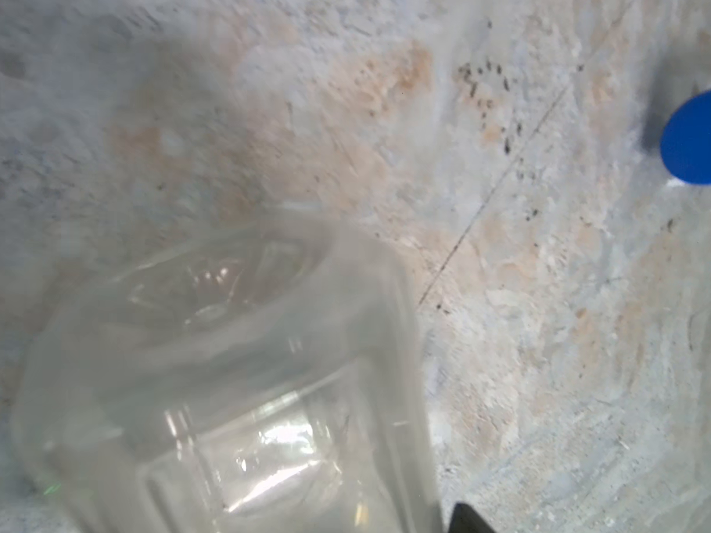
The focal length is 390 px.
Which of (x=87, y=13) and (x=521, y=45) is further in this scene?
(x=521, y=45)

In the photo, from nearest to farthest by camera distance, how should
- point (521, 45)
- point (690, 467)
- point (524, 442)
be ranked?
point (521, 45) < point (524, 442) < point (690, 467)

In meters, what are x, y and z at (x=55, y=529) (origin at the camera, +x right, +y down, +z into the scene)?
(-0.080, 0.066, 0.089)

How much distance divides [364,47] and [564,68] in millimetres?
76

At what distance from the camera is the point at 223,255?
0.326 ft

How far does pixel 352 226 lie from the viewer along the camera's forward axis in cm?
11.9

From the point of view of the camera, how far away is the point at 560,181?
0.157 metres

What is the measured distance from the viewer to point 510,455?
170 mm

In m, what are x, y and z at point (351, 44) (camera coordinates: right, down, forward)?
(-0.002, -0.055, 0.111)

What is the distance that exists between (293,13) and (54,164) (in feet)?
0.221

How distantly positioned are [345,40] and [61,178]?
0.259 ft

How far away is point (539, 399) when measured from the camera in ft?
0.565

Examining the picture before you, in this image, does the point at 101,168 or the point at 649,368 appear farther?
the point at 649,368

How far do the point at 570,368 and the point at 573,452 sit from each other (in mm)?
41

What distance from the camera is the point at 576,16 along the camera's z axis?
14.8 cm

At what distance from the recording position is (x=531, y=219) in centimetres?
15.4

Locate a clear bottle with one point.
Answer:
[228,363]

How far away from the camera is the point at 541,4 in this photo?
141 mm
